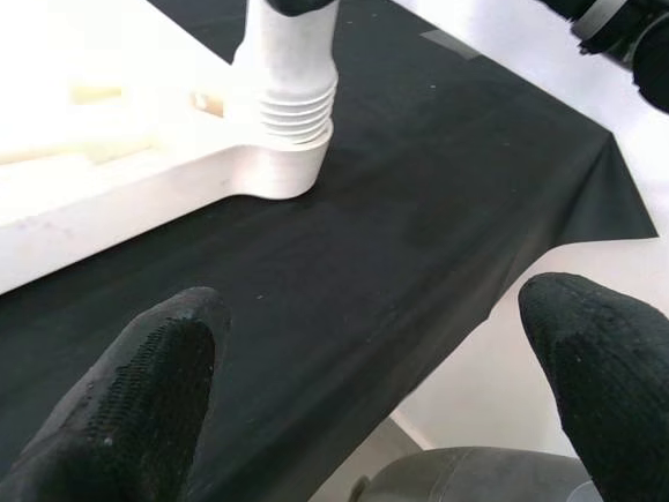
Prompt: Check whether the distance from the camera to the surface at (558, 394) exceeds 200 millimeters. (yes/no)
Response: no

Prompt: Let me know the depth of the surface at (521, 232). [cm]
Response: 40.5 centimeters

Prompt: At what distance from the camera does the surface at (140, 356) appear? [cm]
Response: 7.2 centimeters

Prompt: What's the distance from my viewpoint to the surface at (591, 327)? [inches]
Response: 3.0 inches

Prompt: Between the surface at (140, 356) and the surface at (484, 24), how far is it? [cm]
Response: 62.8 centimeters

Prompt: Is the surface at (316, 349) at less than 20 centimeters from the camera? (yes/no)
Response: no

